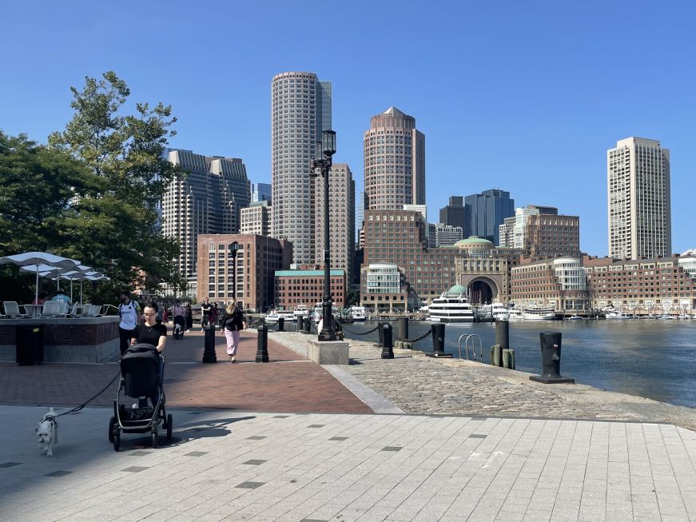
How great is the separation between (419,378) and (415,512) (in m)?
10.8

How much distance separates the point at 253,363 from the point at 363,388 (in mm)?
6781

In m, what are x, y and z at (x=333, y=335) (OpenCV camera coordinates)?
(-0.47, 2.41, 20.81)

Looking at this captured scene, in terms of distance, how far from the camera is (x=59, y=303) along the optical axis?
20578 millimetres

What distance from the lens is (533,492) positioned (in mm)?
6273

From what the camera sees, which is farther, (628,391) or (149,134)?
(149,134)

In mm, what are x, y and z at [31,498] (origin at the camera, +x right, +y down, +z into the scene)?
(-3101, 2326, 6281)

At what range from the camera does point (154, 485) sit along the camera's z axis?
668 cm

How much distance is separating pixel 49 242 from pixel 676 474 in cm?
3217

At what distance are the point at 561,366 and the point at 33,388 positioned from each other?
37960mm

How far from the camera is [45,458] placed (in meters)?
7.95

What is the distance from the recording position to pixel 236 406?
11.9 metres

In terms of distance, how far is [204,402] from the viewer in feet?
40.6

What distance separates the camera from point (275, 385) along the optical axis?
48.4ft

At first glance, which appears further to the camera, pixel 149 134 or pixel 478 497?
pixel 149 134

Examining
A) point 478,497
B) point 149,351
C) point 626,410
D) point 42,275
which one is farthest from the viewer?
point 42,275

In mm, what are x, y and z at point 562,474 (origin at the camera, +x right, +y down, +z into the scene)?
(2305, 2296, 6898)

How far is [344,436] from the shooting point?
29.7 ft

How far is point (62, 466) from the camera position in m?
7.57

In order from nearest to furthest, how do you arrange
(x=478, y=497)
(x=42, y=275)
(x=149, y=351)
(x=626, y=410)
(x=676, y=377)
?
1. (x=478, y=497)
2. (x=149, y=351)
3. (x=626, y=410)
4. (x=42, y=275)
5. (x=676, y=377)

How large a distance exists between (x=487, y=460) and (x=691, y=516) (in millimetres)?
2451

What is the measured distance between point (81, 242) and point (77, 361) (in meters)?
14.5

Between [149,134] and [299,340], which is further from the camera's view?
[149,134]
